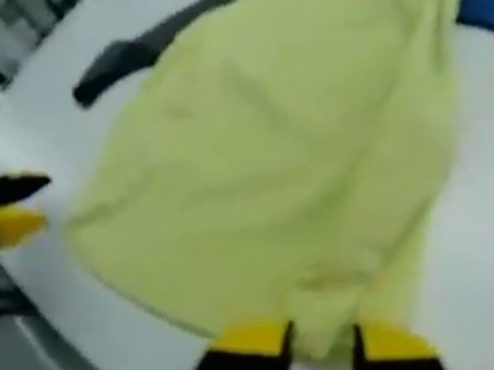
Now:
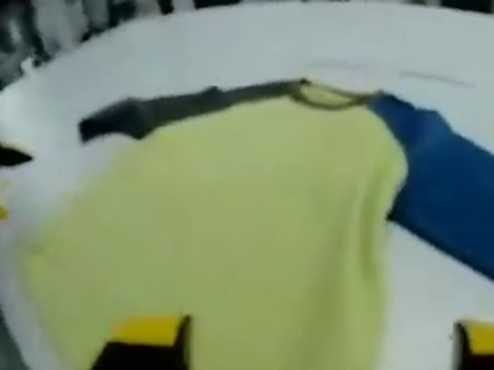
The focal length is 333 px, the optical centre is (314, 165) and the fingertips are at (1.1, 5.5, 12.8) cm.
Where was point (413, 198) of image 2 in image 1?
[476, 1]
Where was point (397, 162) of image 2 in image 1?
out of view
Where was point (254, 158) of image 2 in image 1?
[296, 21]
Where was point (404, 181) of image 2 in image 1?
out of view
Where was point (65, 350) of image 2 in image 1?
[155, 306]
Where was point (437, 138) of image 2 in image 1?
out of view
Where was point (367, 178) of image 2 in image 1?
out of view
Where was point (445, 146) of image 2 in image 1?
out of view
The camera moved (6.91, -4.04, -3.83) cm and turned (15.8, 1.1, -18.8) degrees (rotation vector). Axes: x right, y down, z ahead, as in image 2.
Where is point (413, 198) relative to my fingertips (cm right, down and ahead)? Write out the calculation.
Same point in image 1: (476, 1)
Lens distortion: too large to triangulate
Depth ≈ 26.5 cm
Right of the camera ≈ 8.1 cm
Down from the camera ≈ 2.6 cm
Offset = (right, down, depth) − fingertips = (8.1, 2.6, 26.5) − (1.1, 5.5, 12.8) = (7.0, -2.9, 13.7) cm
Between the fingers? no
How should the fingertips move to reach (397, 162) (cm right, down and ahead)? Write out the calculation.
Same point in image 1: out of view, so can't triangulate
Depth ≈ 29.0 cm
Right of the camera ≈ 7.4 cm
Down from the camera ≈ -0.3 cm
Offset = (right, down, depth) − fingertips = (7.4, -0.3, 29.0) − (1.1, 5.5, 12.8) = (6.3, -5.8, 16.2) cm
Between the fingers? no
